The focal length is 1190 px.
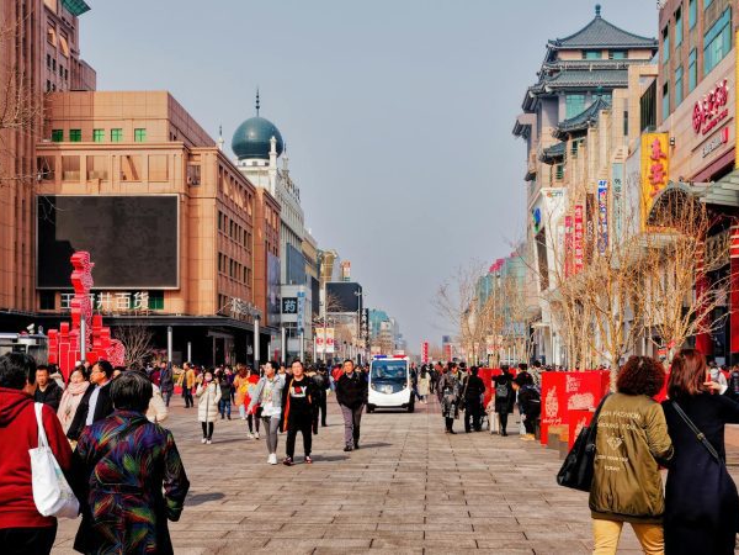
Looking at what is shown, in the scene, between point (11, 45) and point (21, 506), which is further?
point (11, 45)

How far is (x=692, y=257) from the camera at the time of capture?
37.0 m

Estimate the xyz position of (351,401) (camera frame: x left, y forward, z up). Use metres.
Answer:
(0.31, 20.89, -2.18)

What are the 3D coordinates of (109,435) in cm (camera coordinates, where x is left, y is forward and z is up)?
(131, 596, -79)

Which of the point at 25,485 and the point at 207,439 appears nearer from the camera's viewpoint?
the point at 25,485

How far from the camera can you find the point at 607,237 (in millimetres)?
41791

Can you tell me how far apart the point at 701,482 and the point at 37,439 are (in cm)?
349

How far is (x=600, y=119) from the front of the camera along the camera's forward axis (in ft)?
239

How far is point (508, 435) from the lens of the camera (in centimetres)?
2610

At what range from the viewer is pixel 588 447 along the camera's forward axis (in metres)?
6.84

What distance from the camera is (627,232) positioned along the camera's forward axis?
115ft

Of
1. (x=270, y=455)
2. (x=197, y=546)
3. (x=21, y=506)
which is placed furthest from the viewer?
(x=270, y=455)

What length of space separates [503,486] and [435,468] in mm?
2755

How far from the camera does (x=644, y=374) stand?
22.2 feet

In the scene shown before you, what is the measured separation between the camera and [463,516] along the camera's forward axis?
39.0 ft

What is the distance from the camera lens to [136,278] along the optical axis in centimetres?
7835

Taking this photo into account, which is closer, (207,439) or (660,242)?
(207,439)

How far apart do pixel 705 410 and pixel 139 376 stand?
10.1ft

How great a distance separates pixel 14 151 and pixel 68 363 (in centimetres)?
3351

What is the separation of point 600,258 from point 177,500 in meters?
29.3

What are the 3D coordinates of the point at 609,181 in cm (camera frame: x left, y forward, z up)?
(-1094, 5416, 436)

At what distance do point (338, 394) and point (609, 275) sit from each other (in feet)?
38.3

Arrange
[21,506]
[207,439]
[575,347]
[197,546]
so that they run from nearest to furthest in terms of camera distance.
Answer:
[21,506] < [197,546] < [207,439] < [575,347]
